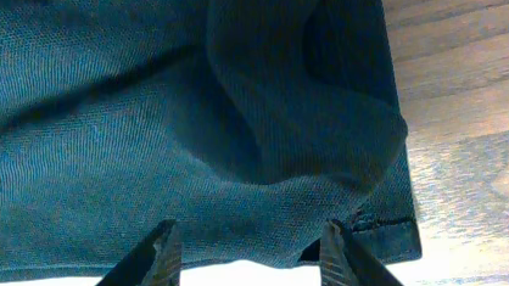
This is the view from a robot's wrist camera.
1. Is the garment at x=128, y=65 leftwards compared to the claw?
yes
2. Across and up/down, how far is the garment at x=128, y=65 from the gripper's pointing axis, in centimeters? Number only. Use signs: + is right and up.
-3.8, 3.2
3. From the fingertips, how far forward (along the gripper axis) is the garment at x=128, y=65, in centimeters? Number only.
4.6
